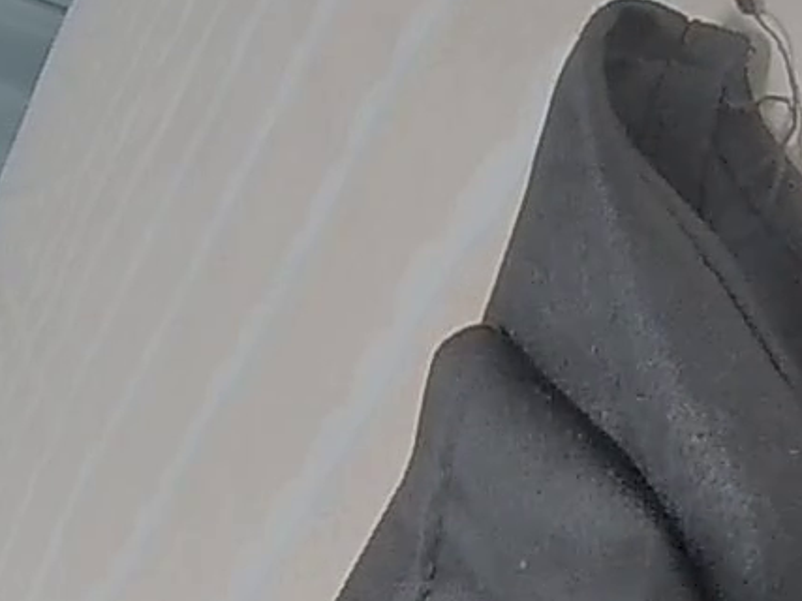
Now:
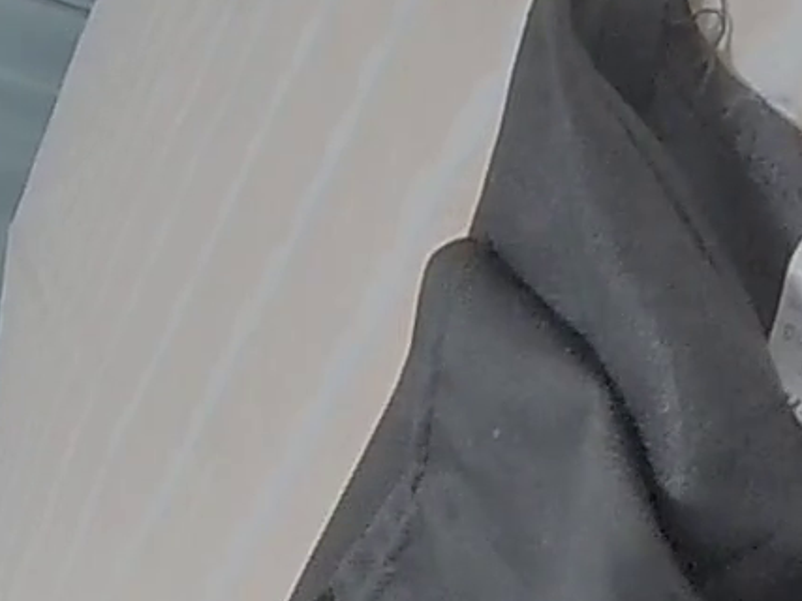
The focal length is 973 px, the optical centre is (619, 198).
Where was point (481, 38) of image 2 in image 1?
[497, 99]
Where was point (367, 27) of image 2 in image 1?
[363, 70]
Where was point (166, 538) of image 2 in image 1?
out of view
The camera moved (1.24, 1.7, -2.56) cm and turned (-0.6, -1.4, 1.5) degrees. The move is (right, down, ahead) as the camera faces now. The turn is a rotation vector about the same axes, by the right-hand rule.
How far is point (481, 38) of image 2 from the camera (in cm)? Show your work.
In image 1: (497, 99)
Lens distortion: small
With the camera's turn undone = (497, 99) rotated by (0.6, 1.4, -1.5) degrees = (518, 92)
Parallax in y = 92 − 38 = 54 px
Pixels from centre = 92 − 198 = -106 px
Depth = (focal length × move down − pixels from centre × move ahead) / parallax = (973 × 1.7 − (-106) × (-2.56)) / 54 = (1654.1 − 271.36) / 54 = 1382.74 / 54 = 25.6 cm
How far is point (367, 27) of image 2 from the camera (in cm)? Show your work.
In image 1: (363, 70)
Lens distortion: small
With the camera's turn undone = (363, 70) rotated by (0.6, 1.4, -1.5) degrees = (385, 67)
Parallax in y = 67 − 27 = 40 px
Pixels from centre = 67 − 198 = -131 px
Depth = (focal length × move down − pixels from centre × move ahead) / parallax = (973 × 1.7 − (-131) × (-2.56)) / 40 = (1654.1 − 335.36) / 40 = 1318.74 / 40 = 33.0 cm
